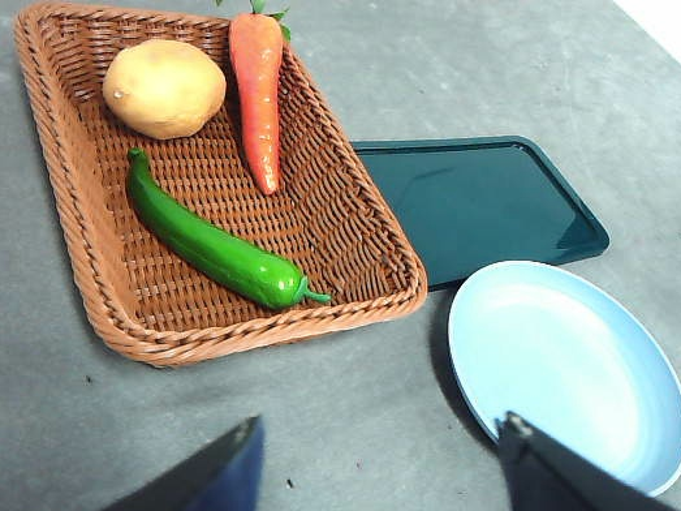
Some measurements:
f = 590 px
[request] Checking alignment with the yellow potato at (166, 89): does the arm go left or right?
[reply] My answer: left.
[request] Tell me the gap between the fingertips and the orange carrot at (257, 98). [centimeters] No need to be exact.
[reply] Looks like 38 centimeters.
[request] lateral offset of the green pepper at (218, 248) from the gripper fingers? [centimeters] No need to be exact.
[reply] It comes to 10 centimeters to the left.
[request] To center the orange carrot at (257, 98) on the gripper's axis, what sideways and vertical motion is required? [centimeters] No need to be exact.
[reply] The gripper should go 9 centimeters to the left and 7 centimeters up.
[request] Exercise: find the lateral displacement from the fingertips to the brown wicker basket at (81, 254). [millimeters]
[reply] Best guess: 150 millimeters to the left.
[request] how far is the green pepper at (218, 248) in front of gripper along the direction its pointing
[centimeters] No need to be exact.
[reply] The green pepper at (218, 248) is 24 centimeters ahead.
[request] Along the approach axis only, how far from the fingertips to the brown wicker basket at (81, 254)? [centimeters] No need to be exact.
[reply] Looks like 18 centimeters.
